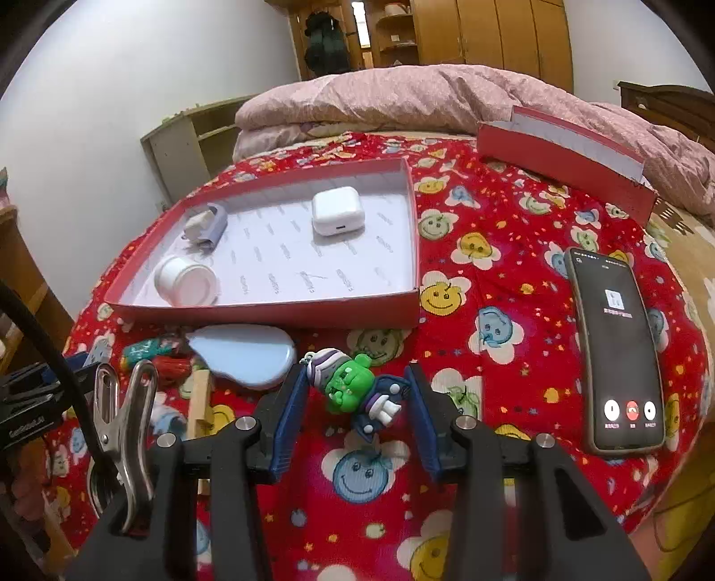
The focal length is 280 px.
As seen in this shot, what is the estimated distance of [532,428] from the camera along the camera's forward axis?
100mm

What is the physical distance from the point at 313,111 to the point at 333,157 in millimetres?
396

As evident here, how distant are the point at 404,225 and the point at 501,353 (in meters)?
0.130

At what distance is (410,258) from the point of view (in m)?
0.191

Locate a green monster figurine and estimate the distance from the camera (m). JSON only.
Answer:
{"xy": [353, 386], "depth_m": 0.106}

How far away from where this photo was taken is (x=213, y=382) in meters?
0.148

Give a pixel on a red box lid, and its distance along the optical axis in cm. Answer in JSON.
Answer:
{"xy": [563, 157], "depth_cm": 24.0}

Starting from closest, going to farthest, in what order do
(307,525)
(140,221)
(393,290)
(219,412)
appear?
(307,525) → (219,412) → (393,290) → (140,221)

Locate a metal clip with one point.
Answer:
[120, 425]

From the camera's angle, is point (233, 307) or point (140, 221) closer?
point (233, 307)

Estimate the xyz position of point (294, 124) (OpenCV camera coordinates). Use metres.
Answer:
(-0.190, -0.525, 0.686)

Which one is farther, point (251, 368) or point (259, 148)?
point (259, 148)

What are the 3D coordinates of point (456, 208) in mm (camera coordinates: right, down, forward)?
(88, -81, 223)

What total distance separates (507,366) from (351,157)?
0.406m

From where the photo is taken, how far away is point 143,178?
1.055 meters

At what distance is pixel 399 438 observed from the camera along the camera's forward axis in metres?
0.120

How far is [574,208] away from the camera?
227mm

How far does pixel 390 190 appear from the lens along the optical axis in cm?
25.6

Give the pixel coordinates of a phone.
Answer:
(613, 349)

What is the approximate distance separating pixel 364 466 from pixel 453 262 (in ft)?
0.470

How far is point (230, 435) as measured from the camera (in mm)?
67
